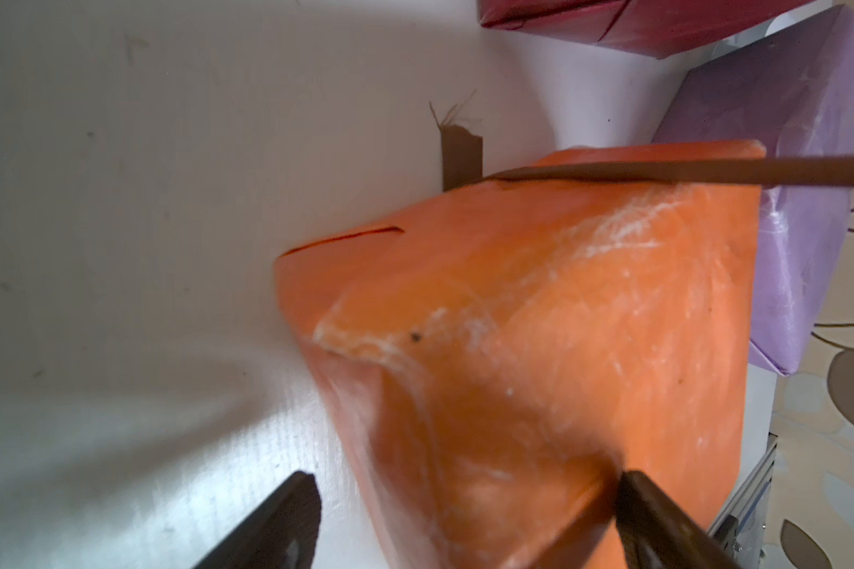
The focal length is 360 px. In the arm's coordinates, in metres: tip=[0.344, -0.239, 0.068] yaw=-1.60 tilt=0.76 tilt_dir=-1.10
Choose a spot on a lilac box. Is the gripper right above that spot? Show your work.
Lilac box: at (776, 94)
Going straight down, the gripper lands at: (468, 490)
Gap right in the image ≈ 0.186 m
Gap up in the image ≈ 0.128 m
Image right, in the arm's axes = (cos(yaw), sin(yaw)) = (cos(-1.60), sin(-1.60)) = (-0.029, -1.000)
Image up, in the arm's axes = (-sin(yaw), cos(yaw)) = (1.000, -0.029)
Move = gap right × image right + gap up × image up = 0.186 × (-0.029, -1.000) + 0.128 × (1.000, -0.029) = (0.123, -0.190) m
Goal = tip + move = (0.344, -0.239) + (0.123, -0.190) = (0.467, -0.429) m
Distance to move = √(0.123² + (-0.190)²) = 0.226 m
Lined up (within 0.02 m)? 0.226 ≥ 0.02, so no
